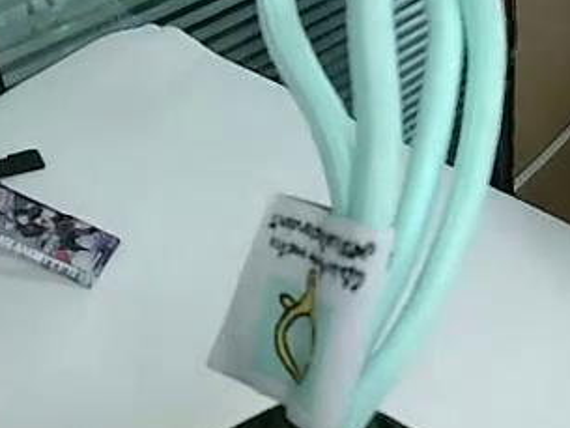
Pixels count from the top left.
The scene depth at the spot at pixel (163, 43) is 878 millimetres.
The front-to-back separation from the spot at pixel (225, 199) back to the spot at pixel (94, 21) is 214 millimetres.
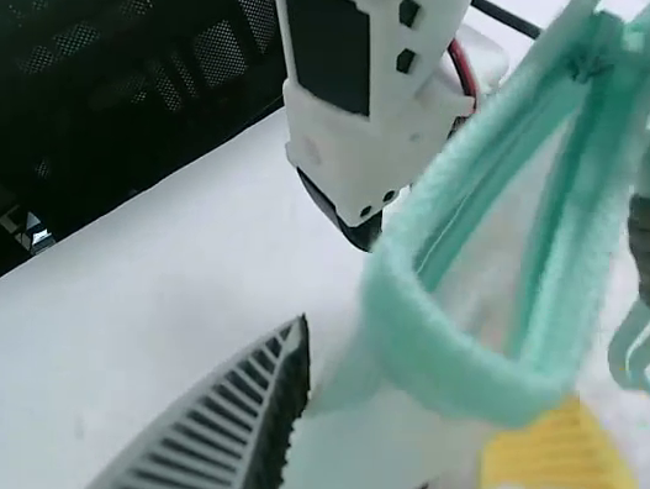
The scene depth at the spot at pixel (79, 148) is 622 millimetres.
The front-to-back separation from the spot at pixel (70, 33) back to the spot at pixel (249, 101) is 146 millimetres.
